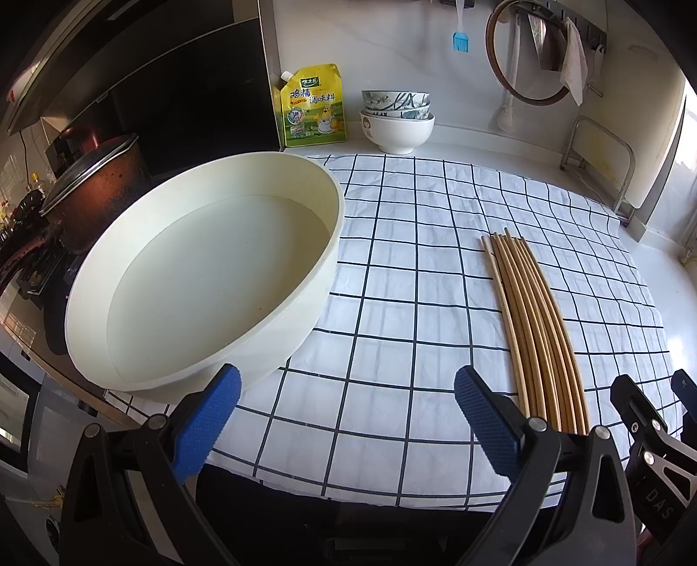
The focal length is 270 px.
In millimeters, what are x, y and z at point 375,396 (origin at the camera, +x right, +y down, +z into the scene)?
(19, 74, 179)

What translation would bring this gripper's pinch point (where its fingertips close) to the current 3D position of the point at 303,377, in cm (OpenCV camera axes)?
(-3.3, 2.9, 5.9)

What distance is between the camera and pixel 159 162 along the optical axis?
1.525ft

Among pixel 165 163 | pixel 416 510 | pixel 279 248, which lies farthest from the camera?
pixel 165 163

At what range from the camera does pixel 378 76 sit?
0.398m

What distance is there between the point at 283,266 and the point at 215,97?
424mm

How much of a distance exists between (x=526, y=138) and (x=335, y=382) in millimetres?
643

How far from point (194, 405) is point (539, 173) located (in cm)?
65.1

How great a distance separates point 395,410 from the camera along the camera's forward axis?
0.560 ft

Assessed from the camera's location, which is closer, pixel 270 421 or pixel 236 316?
pixel 270 421

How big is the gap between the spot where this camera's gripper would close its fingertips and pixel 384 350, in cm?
7.7

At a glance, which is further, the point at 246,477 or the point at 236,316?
the point at 236,316

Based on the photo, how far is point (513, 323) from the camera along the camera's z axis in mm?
209

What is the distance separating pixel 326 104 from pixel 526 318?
0.502m

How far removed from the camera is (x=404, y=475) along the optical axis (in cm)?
13.9

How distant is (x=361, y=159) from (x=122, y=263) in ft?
1.246

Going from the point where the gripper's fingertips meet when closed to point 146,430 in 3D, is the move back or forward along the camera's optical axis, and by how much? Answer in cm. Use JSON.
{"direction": "back", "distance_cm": 7.4}

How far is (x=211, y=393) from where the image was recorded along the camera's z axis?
0.082m

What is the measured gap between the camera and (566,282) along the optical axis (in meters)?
0.235

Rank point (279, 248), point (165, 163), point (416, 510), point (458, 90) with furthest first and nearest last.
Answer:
point (165, 163) > point (458, 90) > point (279, 248) > point (416, 510)

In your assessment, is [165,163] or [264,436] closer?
[264,436]

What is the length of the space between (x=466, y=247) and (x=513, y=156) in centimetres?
41.1

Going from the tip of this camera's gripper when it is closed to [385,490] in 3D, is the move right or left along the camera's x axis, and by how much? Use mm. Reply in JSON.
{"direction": "right", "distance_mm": 24}

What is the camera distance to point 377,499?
13.0 centimetres

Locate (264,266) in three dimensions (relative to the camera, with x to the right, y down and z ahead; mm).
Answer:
(-76, -23, 233)

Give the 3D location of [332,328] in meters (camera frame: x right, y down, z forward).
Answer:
(-0.013, 0.030, 0.217)

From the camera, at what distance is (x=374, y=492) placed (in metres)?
0.133
